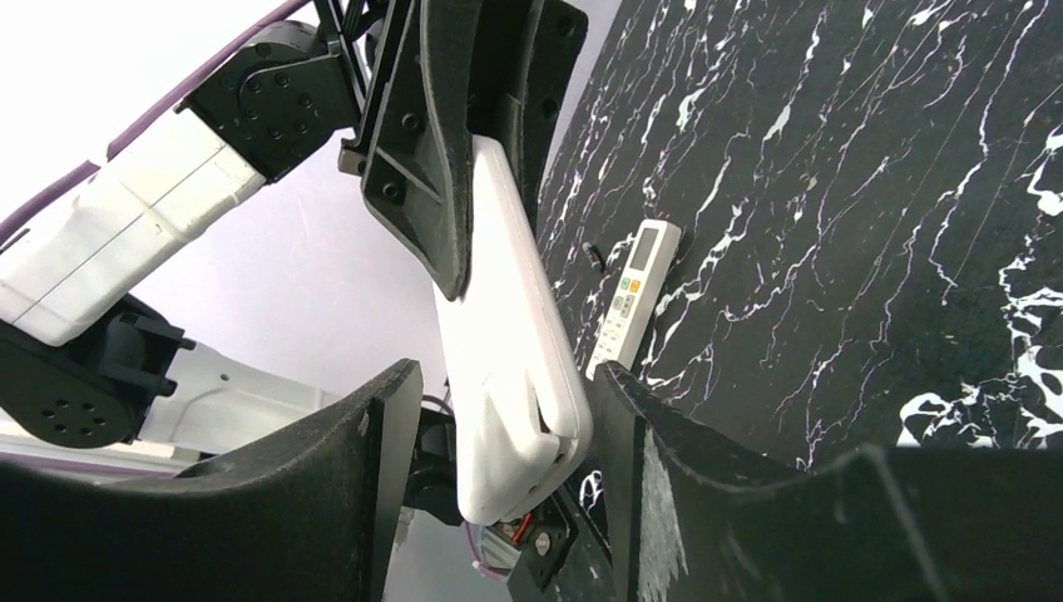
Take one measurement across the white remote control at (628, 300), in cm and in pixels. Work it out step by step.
Real size: about 3.6 cm
Edges: (614, 295), (653, 310)
Size in the image = sqrt((653 - 614)^2 + (310 - 295)^2) = 42 px
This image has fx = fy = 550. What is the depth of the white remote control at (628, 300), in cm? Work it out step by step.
Distance from the camera = focal length * real size / size in the image = 550 * 3.6 / 42 = 47.1 cm
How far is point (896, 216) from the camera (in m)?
0.299
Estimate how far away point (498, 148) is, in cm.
20.1
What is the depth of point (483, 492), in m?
0.148
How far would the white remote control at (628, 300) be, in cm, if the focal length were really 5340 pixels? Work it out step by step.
Distance from the camera = focal length * real size / size in the image = 5340 * 3.6 / 42 = 457.7 cm
